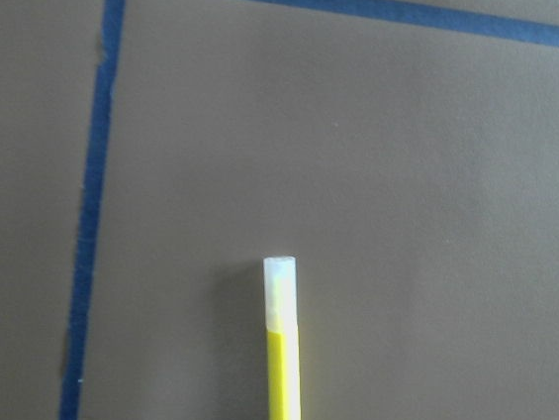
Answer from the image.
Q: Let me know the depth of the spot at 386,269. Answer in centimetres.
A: Close to 24cm.
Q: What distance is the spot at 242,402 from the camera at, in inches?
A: 9in from the camera.
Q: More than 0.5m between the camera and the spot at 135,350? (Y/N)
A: N
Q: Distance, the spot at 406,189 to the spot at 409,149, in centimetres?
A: 2cm
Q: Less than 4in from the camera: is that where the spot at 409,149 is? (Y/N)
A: N
